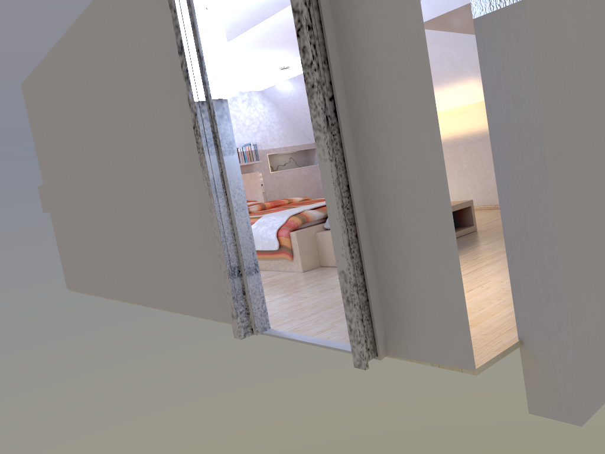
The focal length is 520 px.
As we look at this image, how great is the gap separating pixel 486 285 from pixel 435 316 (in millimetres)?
1186

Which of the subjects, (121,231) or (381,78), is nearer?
(381,78)

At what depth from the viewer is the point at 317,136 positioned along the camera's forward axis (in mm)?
2099

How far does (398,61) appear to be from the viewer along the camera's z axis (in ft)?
6.36

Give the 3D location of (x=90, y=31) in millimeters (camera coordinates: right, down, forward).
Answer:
(-1656, -1527, 4097)

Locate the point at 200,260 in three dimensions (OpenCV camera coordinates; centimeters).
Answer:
(-67, 22, 346)

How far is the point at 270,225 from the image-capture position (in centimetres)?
479

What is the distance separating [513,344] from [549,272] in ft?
1.10

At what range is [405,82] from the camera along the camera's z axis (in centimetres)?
193

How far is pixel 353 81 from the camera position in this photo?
213cm

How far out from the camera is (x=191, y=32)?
2.77 metres

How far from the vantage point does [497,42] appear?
2.00 meters

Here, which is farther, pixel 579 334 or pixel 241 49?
pixel 241 49

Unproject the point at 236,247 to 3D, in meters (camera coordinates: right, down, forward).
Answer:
(-0.37, 0.11, 2.90)

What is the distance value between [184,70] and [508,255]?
1.87 meters

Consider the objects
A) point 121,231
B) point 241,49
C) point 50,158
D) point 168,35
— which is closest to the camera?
point 168,35

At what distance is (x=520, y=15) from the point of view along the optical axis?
1.92m

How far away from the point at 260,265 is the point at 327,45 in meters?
3.14

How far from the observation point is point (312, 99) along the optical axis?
208 centimetres

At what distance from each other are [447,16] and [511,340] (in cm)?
425

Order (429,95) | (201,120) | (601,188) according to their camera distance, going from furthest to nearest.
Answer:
1. (201,120)
2. (601,188)
3. (429,95)

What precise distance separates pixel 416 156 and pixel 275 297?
6.78 ft

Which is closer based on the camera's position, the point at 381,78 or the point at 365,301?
the point at 381,78
